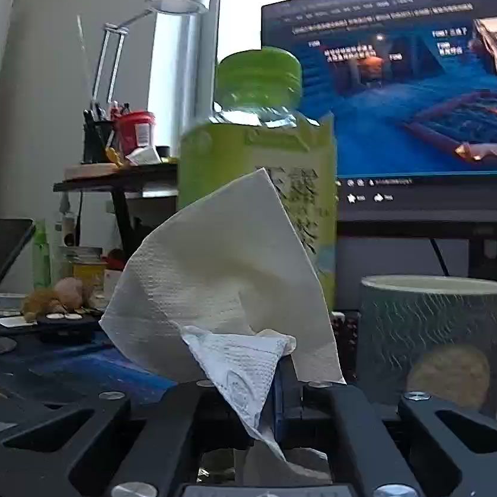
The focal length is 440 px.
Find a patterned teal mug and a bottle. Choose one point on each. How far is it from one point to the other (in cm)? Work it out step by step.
Patterned teal mug: pixel (432, 334), depth ≈ 18.0 cm
Bottle: pixel (254, 128), depth ≈ 16.2 cm
Gap across the image ≈ 11.2 cm
Depth gap = 18.0 − 16.2 = 1.8 cm
Total distance = √(gap across the image² + depth gap²) = √(11.2² + 1.8²) = 11.3 cm
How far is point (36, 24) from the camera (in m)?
1.029
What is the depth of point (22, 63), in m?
1.044
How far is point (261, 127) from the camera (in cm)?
16.3
